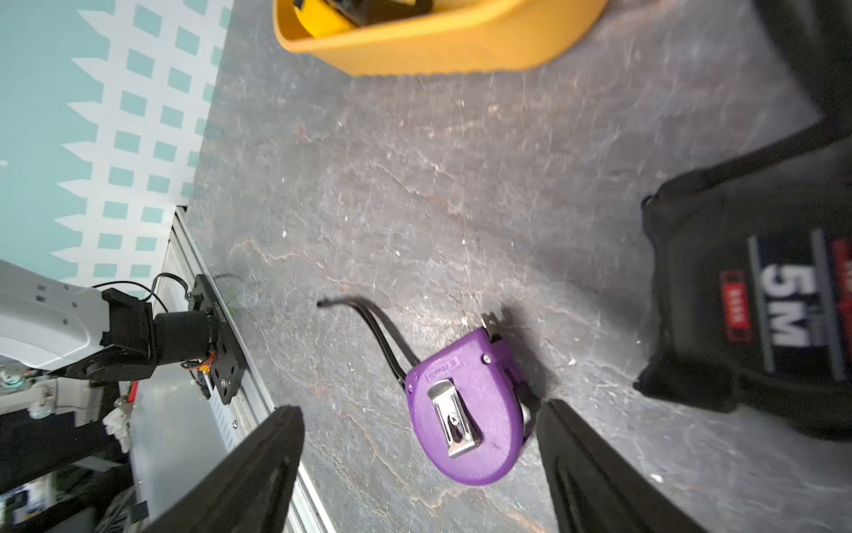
1. Give the horizontal offset in the image from the fingertips to the black tape measure at column 756, row 315. Answer in centimetres. Positive means left.
-10.0
2. What is the lateral distance, with direction, from the gripper tips to the purple tape measure at column 466, row 416 in centimetres? Positive means left.
-2.4
3. Tell me how much farther the gripper must advance to line up with the black tape measure at column 756, row 315. Answer in centimetres.
1.1
4. wrist cam: the black tape measure at column 756, row 315 above or below the jaws' center line, how far
Answer in centimetres. Use signs: + is up.
+3.4
5. How far must the end effector move forward until its tips are level with the purple tape measure at column 466, row 416 in centimetres?
4.3
